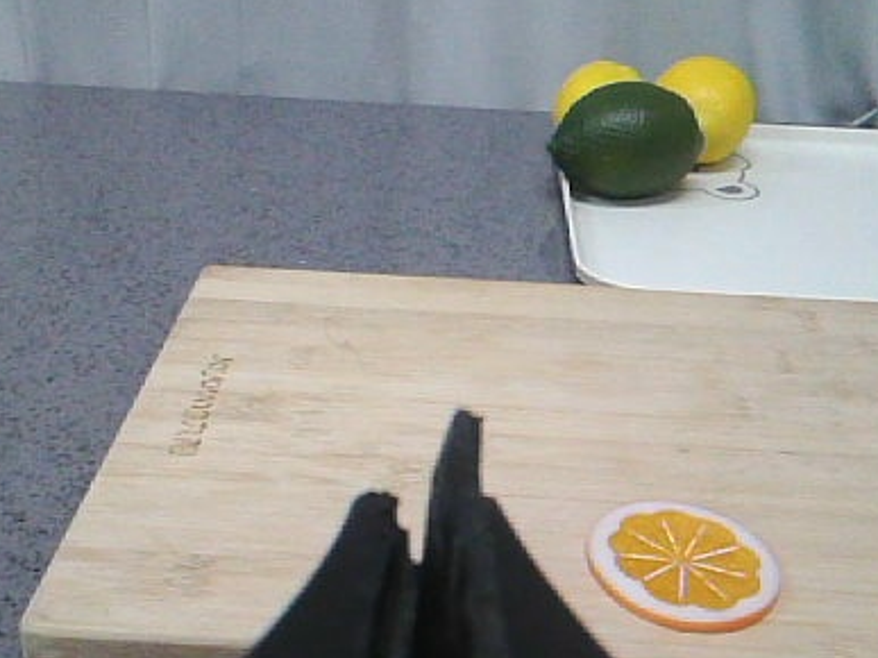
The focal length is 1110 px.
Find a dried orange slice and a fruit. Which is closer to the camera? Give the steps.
Dried orange slice: pixel (686, 566), depth ≈ 34.4 cm
Fruit: pixel (720, 94), depth ≈ 68.2 cm
Compare the depths: 34.4 < 68.2
Answer: dried orange slice
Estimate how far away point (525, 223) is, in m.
0.630
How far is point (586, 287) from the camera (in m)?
0.522
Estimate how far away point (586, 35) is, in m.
0.791
